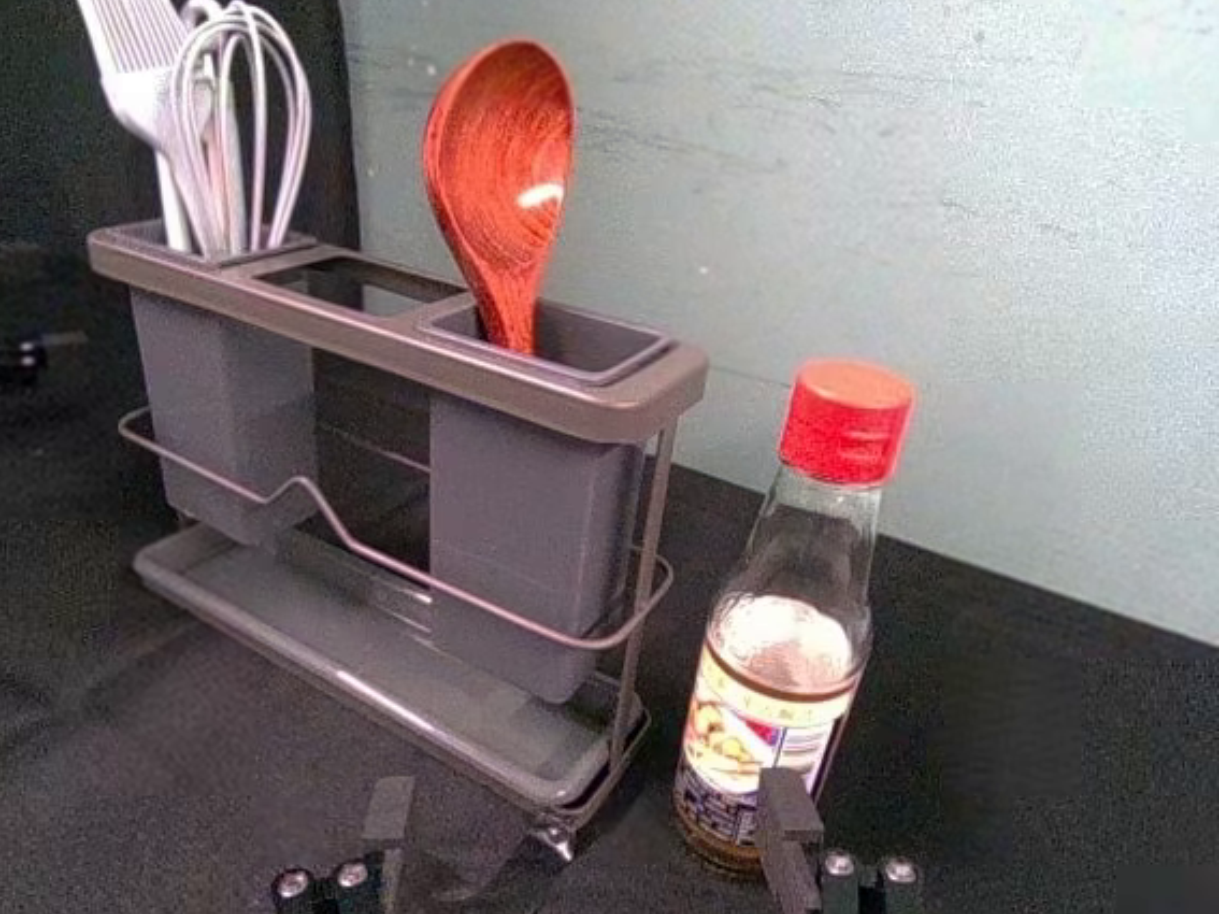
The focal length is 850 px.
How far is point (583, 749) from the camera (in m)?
0.309
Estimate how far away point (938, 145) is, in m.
0.642
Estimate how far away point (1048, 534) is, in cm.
71.5
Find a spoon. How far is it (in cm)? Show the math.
Location: (499, 130)
Endpoints: (471, 287), (519, 42)
Apparent span = sqrt((519 - 471)**2 + (287 - 42)**2) = 250 px
True span ~ 7.0 cm
Distance = focal length * true span / apparent span = 850 * 7.0 / 250 = 23.8 cm
